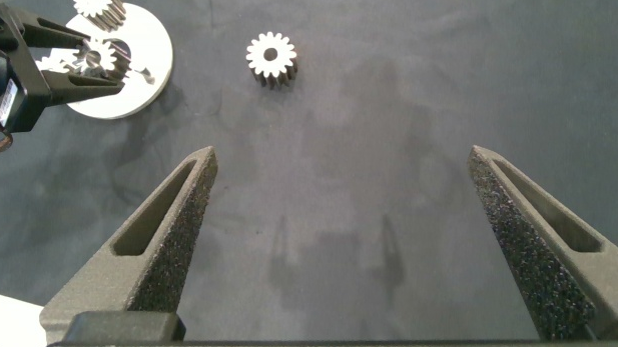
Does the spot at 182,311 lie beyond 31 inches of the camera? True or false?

false

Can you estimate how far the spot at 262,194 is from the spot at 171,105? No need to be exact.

6 inches

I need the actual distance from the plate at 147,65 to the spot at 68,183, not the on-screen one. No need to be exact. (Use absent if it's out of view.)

6 inches

